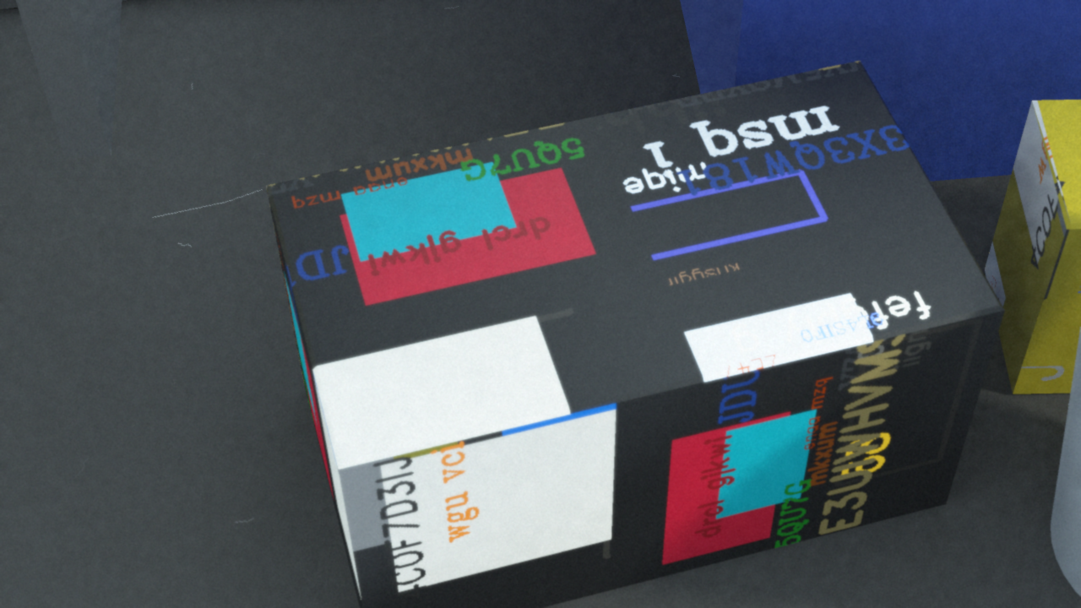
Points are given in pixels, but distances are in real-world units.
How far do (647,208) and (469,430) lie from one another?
2.45 inches

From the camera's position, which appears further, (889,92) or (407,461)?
(889,92)

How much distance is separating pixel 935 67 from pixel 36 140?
0.23m

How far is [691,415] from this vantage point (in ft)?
1.08

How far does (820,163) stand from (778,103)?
18 millimetres

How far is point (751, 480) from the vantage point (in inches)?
13.90

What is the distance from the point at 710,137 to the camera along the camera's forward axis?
1.181ft

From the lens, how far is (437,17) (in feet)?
1.59

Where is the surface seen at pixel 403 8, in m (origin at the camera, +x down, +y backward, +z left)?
(-0.081, -0.487, 0.037)

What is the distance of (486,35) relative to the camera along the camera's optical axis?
48.0 cm

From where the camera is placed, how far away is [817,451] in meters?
0.35

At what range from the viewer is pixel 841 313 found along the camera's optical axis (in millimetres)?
331

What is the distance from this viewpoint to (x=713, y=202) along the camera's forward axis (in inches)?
13.73

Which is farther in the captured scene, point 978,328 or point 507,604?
point 507,604

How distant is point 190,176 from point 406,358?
144 millimetres

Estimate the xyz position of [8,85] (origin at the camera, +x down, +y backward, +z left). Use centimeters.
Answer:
(-5.7, -46.9, 14.0)

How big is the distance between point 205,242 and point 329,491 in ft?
0.26

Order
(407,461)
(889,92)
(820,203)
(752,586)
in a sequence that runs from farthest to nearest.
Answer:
1. (889,92)
2. (752,586)
3. (820,203)
4. (407,461)

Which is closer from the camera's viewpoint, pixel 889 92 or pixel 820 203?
pixel 820 203

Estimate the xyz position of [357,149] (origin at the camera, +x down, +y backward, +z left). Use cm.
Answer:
(-3.9, -45.3, 4.6)

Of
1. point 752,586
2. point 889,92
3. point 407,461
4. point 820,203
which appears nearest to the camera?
point 407,461

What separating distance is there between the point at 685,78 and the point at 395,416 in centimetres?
18.2

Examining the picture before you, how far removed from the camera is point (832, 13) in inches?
15.63
